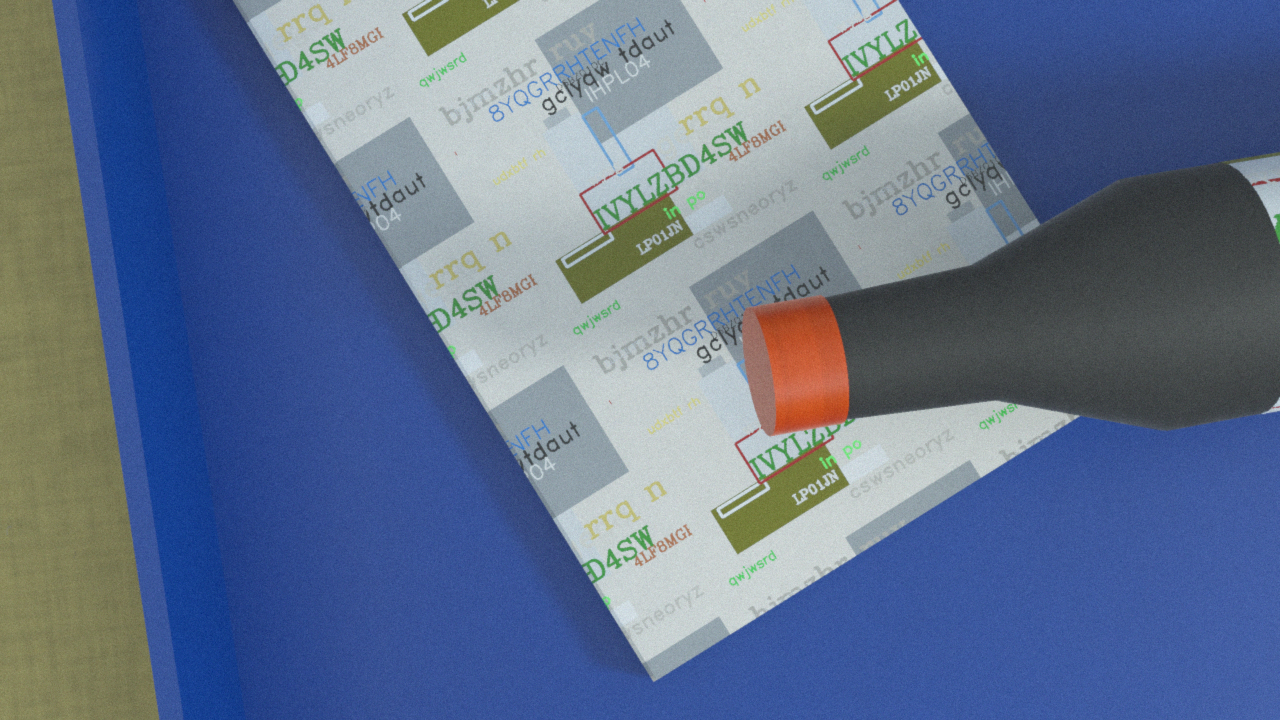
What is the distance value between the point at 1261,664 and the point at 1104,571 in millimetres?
46

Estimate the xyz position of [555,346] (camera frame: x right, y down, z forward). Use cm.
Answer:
(-2.1, -0.3, 57.2)

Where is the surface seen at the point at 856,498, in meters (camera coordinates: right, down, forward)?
(0.054, 0.034, 0.570)

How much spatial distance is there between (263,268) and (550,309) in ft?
0.249

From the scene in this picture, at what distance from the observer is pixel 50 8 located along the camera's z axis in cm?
59.3

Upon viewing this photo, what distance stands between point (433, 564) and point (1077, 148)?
0.644 ft

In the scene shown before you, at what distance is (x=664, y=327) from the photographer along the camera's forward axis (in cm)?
57.2

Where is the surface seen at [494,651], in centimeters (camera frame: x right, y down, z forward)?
(-3.7, 7.4, 58.0)

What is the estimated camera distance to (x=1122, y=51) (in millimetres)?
588

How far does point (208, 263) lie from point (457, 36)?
0.087 m

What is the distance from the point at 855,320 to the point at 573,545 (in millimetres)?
102

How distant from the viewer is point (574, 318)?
0.573 metres

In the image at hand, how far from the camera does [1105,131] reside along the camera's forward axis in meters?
0.587

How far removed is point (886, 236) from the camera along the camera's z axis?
573mm

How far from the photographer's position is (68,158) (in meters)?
0.591

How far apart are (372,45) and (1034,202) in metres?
0.173

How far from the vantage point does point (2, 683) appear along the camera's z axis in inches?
22.97

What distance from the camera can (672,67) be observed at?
576mm
